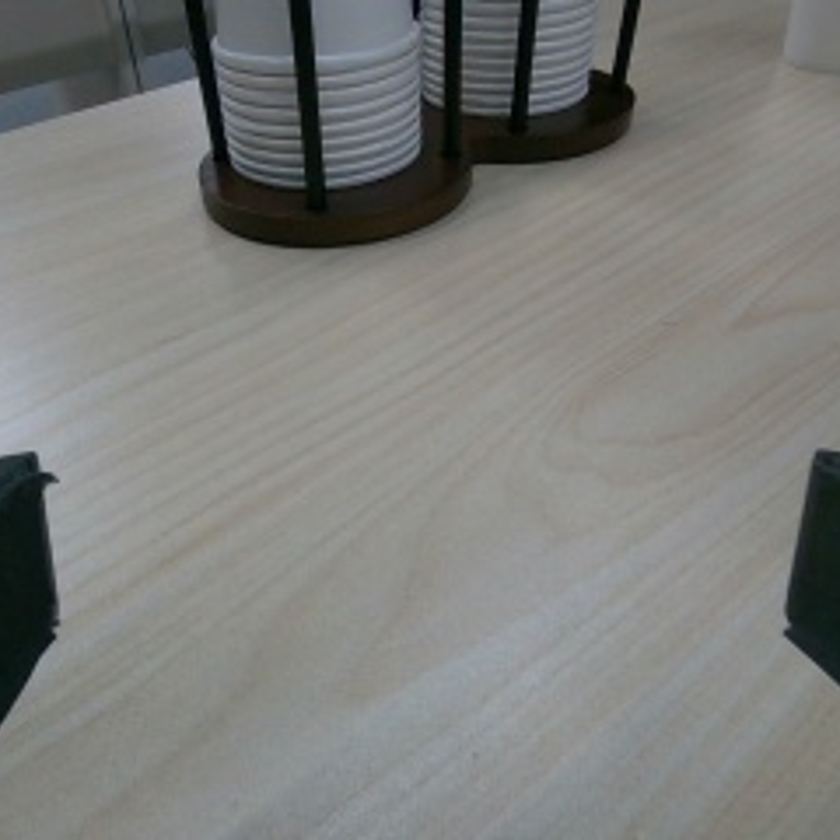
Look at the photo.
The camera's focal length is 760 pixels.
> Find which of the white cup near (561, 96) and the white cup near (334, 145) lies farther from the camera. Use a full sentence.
Comparing the white cup near (334, 145) and the white cup near (561, 96), the more distant object is the white cup near (561, 96).
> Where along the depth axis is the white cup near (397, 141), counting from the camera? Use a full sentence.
In this image, the depth of the white cup near (397, 141) is roughly 27.2 cm.
